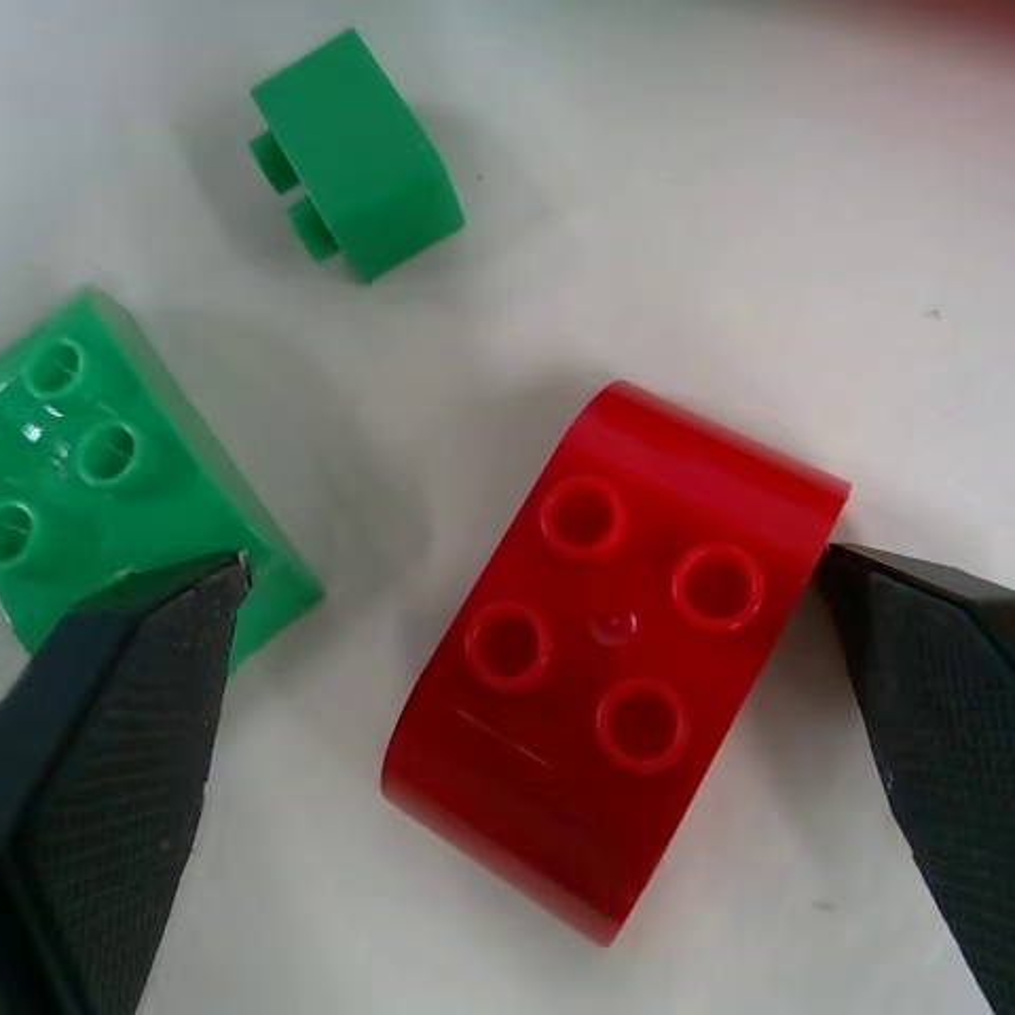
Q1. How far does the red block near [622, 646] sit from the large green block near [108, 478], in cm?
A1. about 6.7 cm

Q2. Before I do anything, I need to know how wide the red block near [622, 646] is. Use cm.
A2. about 3.0 cm

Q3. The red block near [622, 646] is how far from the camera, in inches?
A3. about 3.4 in

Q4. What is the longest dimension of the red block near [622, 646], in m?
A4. about 0.055 m

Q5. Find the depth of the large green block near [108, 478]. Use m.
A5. about 0.105 m

